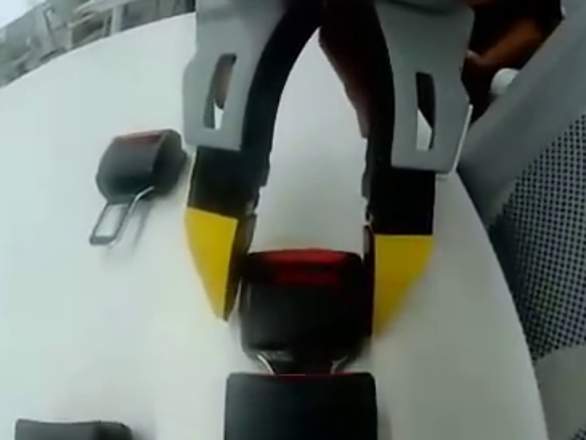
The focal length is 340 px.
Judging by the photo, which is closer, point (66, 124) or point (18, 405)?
point (18, 405)

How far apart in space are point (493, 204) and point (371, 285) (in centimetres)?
13.7

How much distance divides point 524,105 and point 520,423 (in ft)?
0.63

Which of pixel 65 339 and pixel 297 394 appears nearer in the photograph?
pixel 297 394

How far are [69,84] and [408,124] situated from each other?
0.45 m

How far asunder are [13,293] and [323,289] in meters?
0.19

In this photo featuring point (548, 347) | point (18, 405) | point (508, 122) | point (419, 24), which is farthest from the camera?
point (508, 122)

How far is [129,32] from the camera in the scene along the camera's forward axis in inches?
20.64

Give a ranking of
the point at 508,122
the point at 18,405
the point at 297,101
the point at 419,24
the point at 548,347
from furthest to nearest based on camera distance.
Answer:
the point at 297,101
the point at 508,122
the point at 548,347
the point at 18,405
the point at 419,24

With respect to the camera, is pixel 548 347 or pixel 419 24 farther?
pixel 548 347

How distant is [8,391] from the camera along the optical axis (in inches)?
4.66

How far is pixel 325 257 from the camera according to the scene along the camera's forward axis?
0.439ft

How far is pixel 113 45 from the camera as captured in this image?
0.47 m

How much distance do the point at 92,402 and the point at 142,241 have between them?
91 millimetres

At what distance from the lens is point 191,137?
0.388ft

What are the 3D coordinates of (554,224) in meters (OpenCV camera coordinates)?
(0.152, -0.007, 0.157)

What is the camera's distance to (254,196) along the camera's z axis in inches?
4.93

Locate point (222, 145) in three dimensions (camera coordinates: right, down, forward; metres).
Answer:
(-0.024, -0.027, 0.117)

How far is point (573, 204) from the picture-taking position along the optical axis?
0.14 meters

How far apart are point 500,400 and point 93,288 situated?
216mm

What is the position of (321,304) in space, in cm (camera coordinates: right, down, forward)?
(1.1, 3.2, 12.6)

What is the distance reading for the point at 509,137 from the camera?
19.2 cm

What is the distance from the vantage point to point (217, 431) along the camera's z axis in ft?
0.38
